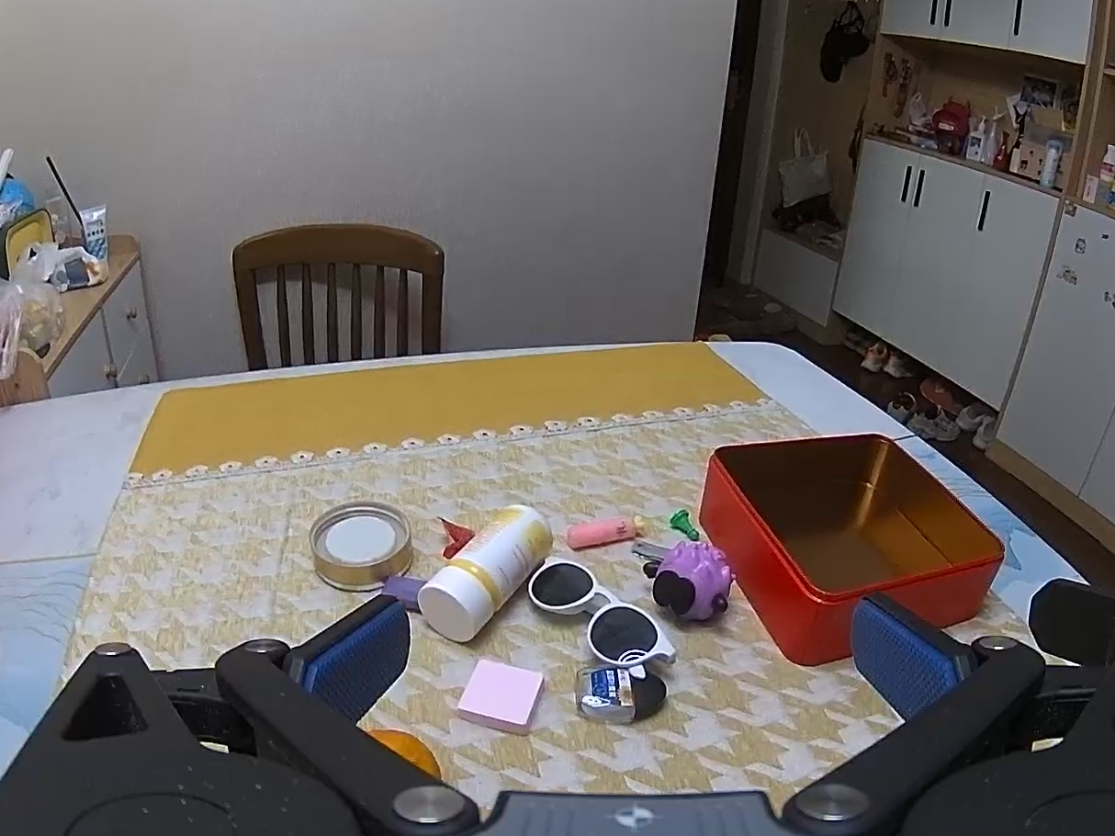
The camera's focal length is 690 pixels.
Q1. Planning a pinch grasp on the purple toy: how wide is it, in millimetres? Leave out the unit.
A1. 50

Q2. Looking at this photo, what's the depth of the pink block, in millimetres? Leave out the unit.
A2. 376

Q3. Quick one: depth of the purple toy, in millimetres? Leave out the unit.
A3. 445

